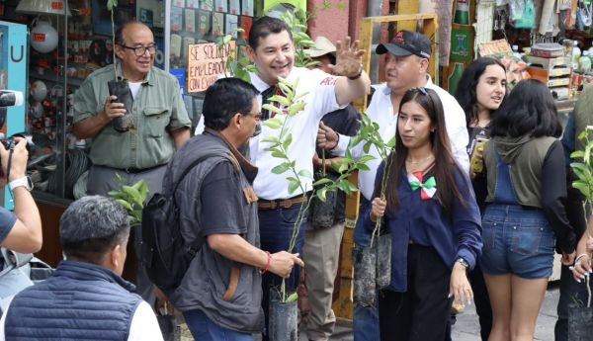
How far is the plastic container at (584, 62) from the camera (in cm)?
982.0
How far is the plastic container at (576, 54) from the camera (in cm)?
969.5
